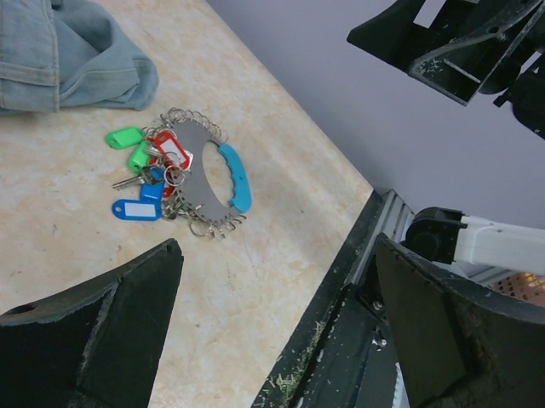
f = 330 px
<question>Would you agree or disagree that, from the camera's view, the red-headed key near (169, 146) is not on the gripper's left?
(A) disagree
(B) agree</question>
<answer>A</answer>
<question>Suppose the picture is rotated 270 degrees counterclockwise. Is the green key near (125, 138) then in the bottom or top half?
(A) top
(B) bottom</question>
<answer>A</answer>
